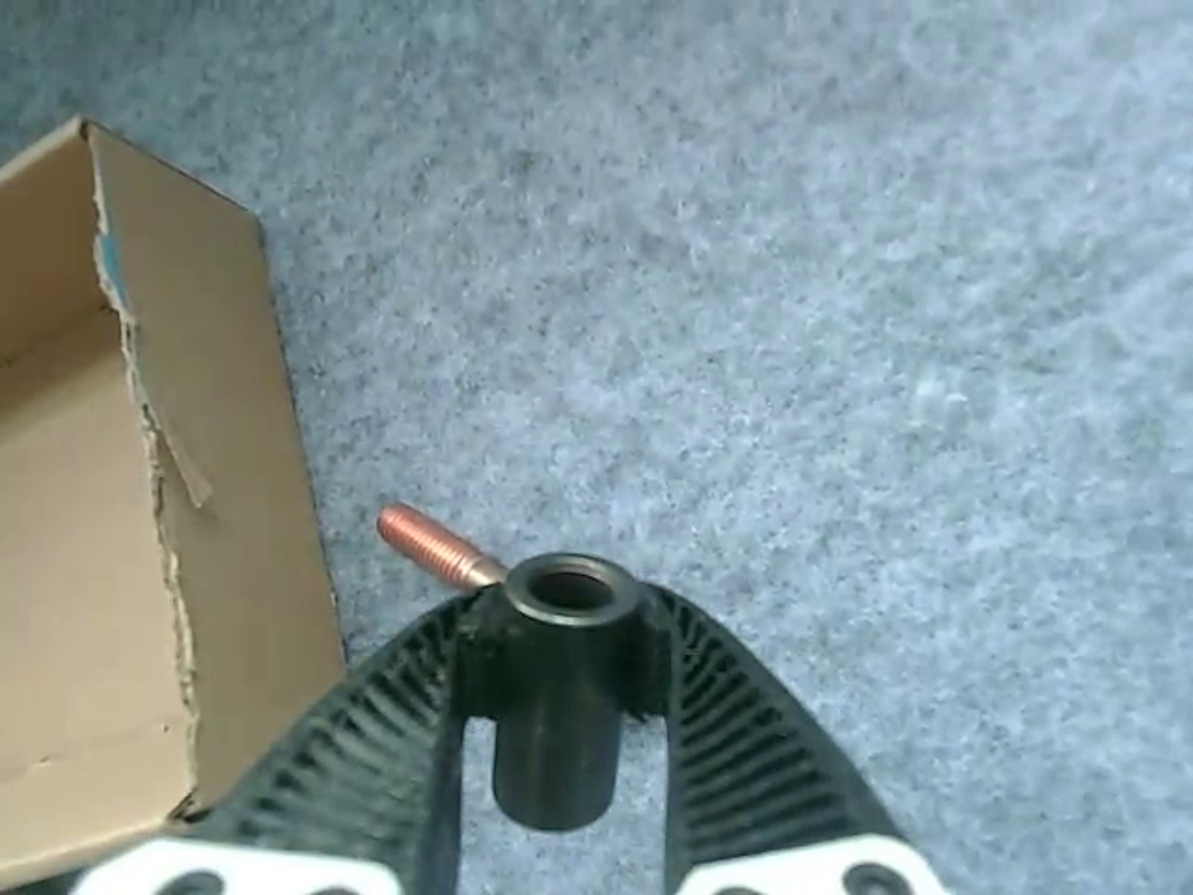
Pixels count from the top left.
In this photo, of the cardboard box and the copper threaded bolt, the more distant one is the cardboard box.
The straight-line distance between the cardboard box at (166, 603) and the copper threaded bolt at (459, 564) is 0.095 metres.
